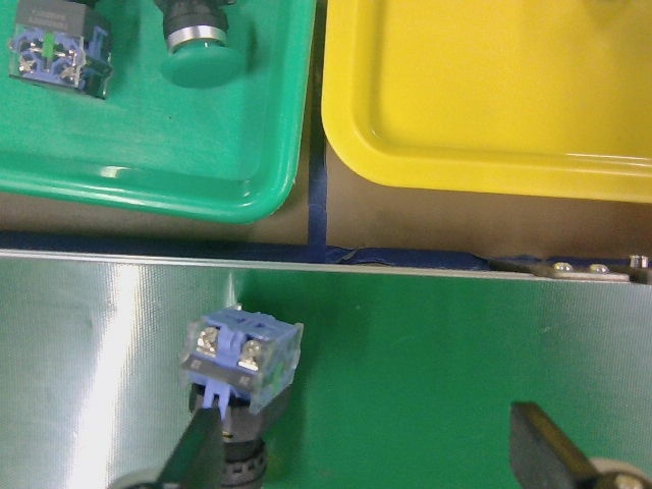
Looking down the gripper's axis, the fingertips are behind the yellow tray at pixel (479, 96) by 9.9 cm.
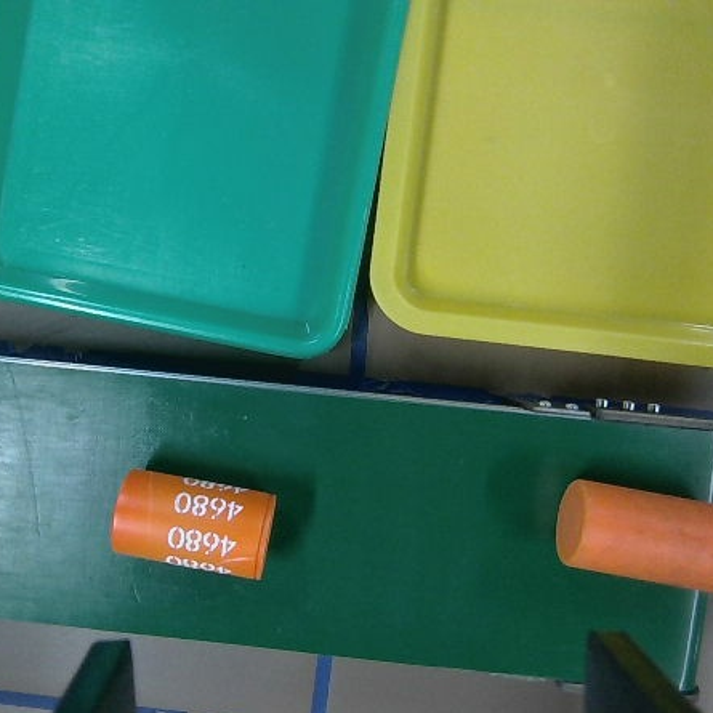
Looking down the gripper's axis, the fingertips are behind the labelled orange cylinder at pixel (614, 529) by 22.5 cm.
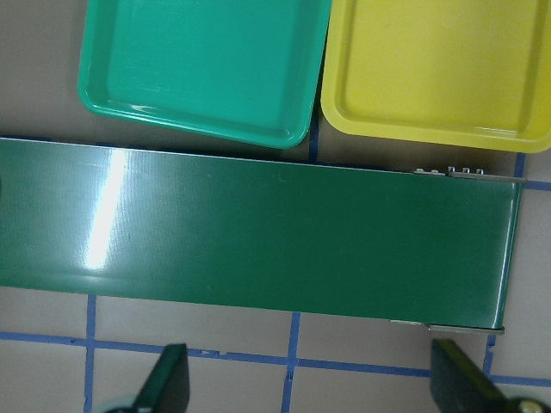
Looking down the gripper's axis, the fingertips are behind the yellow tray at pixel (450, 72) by 30.3 cm.
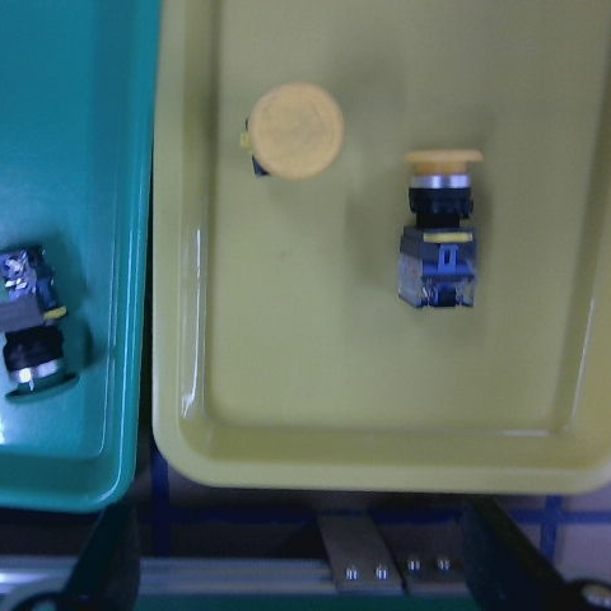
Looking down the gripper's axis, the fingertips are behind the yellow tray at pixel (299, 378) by 17.2 cm.
